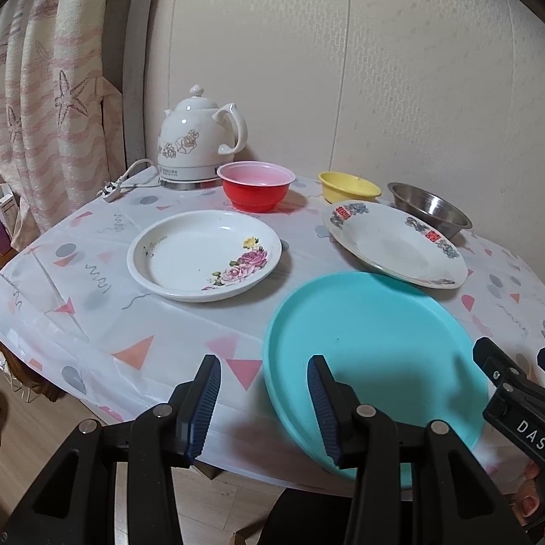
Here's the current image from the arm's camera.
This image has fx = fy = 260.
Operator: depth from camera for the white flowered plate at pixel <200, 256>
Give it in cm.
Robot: 27.2
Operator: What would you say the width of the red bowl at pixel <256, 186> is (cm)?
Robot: 9.1
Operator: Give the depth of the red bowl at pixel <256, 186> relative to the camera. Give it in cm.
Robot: 31.0
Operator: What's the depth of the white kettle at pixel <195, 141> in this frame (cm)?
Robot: 36.7
